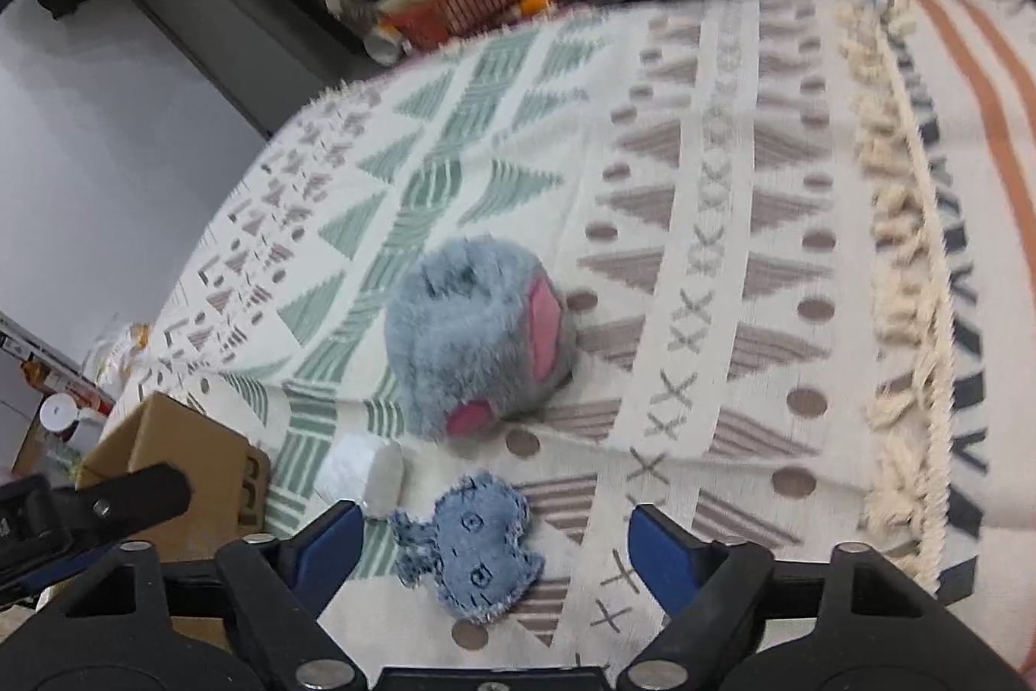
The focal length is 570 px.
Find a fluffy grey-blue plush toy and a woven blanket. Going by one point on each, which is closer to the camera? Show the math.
Fluffy grey-blue plush toy: at (478, 331), depth ≈ 23.1 cm
Woven blanket: at (749, 187), depth ≈ 28.0 cm
Depths: 23.1 < 28.0
Answer: fluffy grey-blue plush toy
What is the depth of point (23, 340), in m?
1.276
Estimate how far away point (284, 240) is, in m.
0.522
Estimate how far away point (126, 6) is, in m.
1.122
